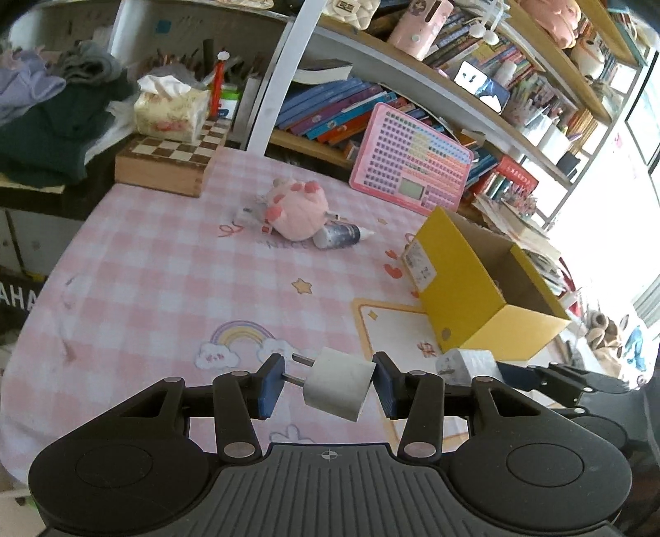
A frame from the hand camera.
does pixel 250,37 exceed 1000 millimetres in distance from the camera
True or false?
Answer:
false
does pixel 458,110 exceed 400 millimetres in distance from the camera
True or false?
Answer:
true
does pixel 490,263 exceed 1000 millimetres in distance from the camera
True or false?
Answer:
false
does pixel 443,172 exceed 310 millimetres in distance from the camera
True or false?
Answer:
true
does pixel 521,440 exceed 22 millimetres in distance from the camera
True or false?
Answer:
true
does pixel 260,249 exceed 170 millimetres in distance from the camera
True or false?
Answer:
true
